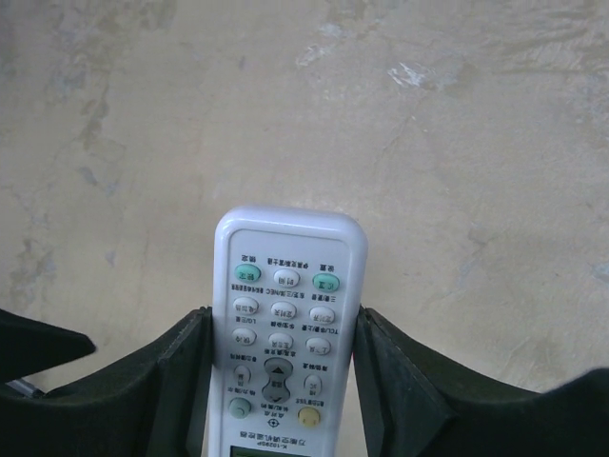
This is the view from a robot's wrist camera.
- Quick one: depth of the spot at 274,282? Spell it out.
- five inches
- Quick one: depth of the spot at 561,242? Spell it out.
- nine inches
- Quick one: depth of the spot at 252,220? Spell it out.
- five inches
